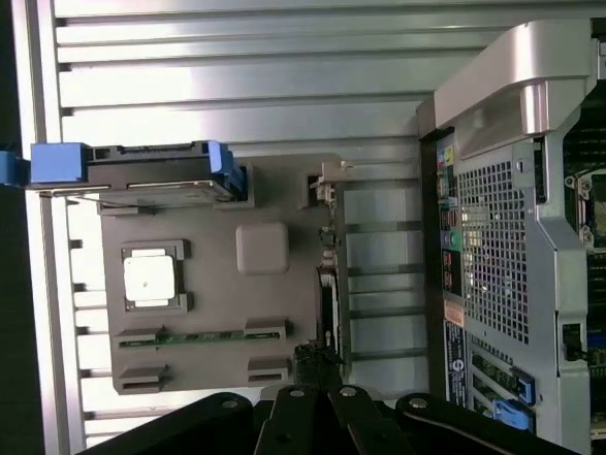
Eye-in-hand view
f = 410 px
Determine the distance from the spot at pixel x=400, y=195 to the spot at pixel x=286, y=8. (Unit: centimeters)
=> Just about 20.0 cm.
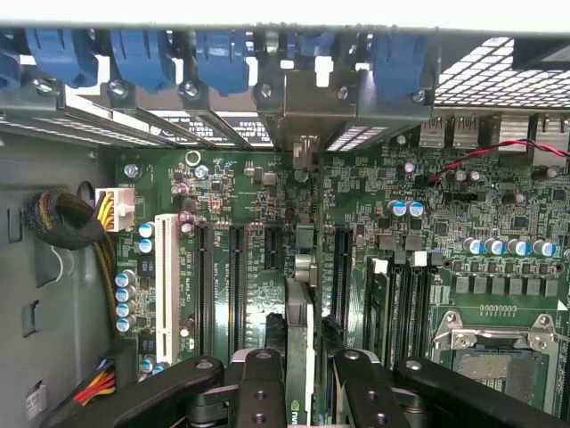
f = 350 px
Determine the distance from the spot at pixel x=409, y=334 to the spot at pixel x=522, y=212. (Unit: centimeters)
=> Just about 9.8 cm.
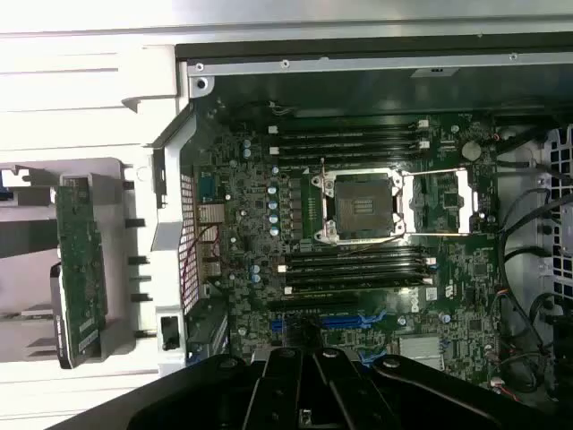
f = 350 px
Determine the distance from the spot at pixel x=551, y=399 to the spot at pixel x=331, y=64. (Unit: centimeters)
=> Just about 38.8 cm.
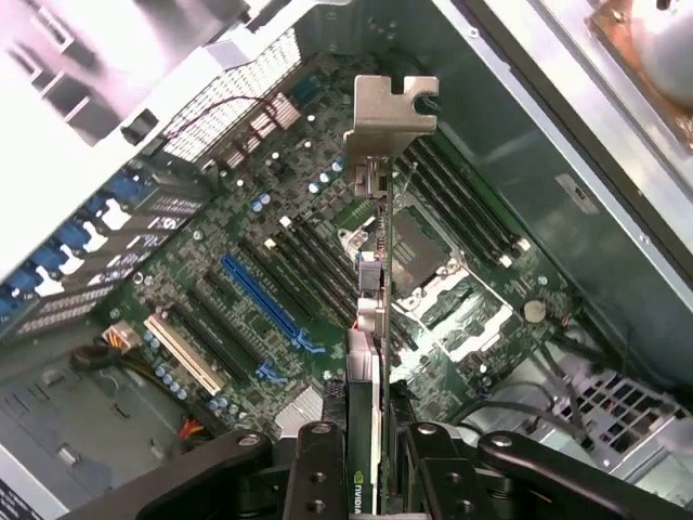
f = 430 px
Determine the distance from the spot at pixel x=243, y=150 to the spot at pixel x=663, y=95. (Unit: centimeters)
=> Just about 37.0 cm.
